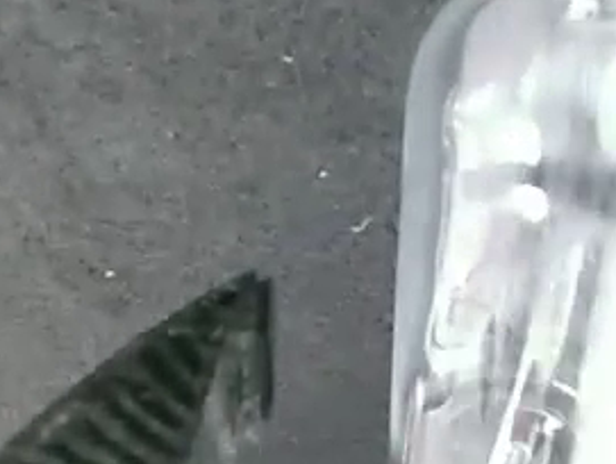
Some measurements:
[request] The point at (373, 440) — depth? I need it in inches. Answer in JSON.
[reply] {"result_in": 8.1}
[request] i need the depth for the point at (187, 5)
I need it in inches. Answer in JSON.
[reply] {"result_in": 5.6}
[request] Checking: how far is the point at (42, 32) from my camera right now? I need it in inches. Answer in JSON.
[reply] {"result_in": 6.0}
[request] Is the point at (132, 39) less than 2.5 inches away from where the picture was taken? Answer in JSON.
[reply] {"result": false}
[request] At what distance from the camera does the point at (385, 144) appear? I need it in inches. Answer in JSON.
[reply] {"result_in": 6.0}
